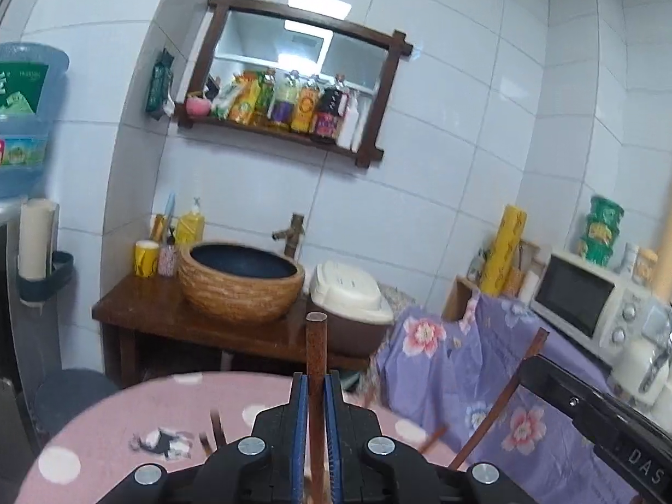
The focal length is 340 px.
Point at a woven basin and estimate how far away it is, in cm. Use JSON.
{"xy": [234, 283], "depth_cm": 82.2}
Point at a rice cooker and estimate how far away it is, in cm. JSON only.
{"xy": [353, 302], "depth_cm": 82.4}
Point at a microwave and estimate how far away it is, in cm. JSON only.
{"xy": [593, 305], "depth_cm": 76.4}
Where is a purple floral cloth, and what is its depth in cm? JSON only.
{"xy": [444, 372], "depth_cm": 91.4}
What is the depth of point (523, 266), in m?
1.14
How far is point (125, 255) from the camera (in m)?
0.95
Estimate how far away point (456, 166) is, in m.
1.21
